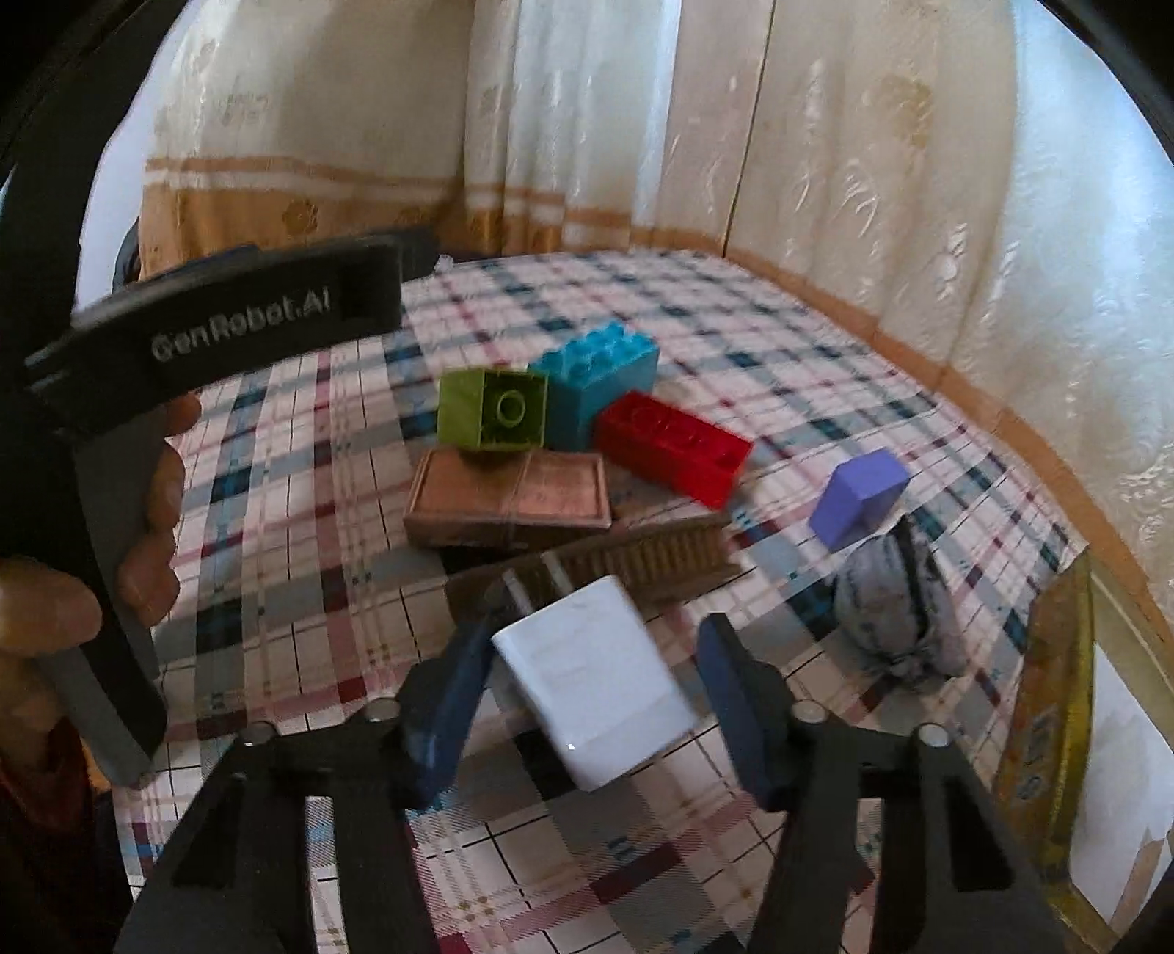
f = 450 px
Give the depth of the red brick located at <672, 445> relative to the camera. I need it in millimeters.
186 millimeters.
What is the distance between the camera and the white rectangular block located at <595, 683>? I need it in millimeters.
105 millimeters.
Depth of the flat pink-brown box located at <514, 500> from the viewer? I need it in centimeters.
16 centimeters.
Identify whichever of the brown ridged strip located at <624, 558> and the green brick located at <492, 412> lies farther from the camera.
The green brick.
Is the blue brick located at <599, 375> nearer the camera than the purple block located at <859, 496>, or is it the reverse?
The purple block.
